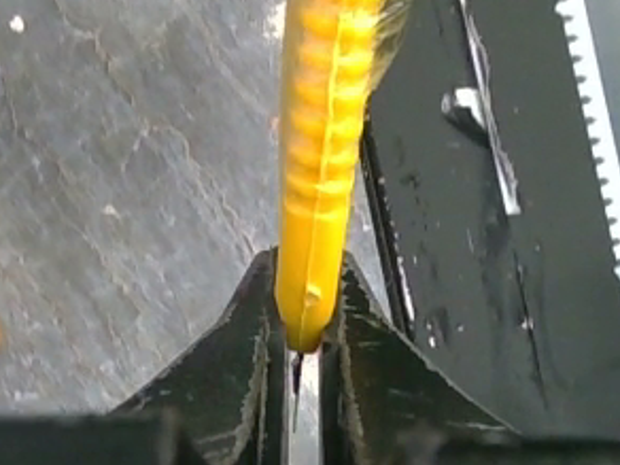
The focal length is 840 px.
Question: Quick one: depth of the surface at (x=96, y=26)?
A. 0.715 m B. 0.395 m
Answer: B. 0.395 m

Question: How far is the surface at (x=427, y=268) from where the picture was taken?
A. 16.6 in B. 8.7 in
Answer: A. 16.6 in

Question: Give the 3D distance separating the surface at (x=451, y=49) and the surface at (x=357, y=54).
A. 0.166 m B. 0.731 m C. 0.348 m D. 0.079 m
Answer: C. 0.348 m

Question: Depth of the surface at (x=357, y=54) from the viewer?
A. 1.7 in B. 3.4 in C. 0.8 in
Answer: B. 3.4 in

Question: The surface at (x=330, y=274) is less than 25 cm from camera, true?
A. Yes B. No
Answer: A. Yes

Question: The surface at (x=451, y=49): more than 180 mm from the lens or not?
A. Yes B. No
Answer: A. Yes

